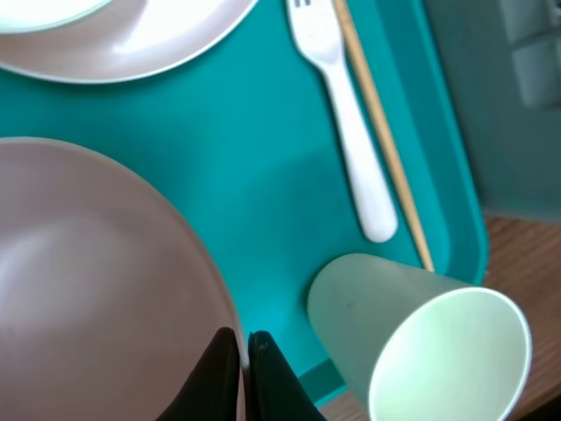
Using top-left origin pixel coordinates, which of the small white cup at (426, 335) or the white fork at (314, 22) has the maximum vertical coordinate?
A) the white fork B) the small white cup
B
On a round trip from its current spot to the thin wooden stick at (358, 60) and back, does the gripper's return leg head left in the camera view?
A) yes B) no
A
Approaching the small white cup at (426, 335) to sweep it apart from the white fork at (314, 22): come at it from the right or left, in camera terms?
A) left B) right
A
